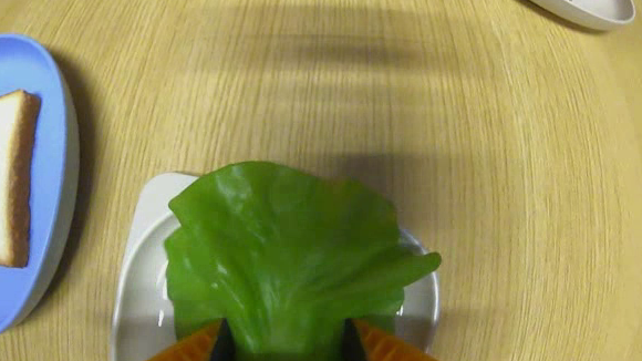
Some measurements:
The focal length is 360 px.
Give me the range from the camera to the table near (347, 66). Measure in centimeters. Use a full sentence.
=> The camera sees the table near (347, 66) at a depth of 18.8 centimeters.
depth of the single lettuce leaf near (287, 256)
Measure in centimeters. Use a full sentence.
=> From where the picture was taken, the single lettuce leaf near (287, 256) is about 13.9 centimeters away.
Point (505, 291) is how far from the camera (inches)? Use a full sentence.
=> Relative to the camera, point (505, 291) sits at a depth of 6.4 inches.
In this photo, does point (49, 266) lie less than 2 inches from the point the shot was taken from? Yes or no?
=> no
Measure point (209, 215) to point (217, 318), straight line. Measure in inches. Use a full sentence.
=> The direct distance between point (209, 215) and point (217, 318) works out to 2.0 inches.
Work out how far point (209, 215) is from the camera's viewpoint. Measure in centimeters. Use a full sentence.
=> The distance between the lens and point (209, 215) is 14.1 centimeters.
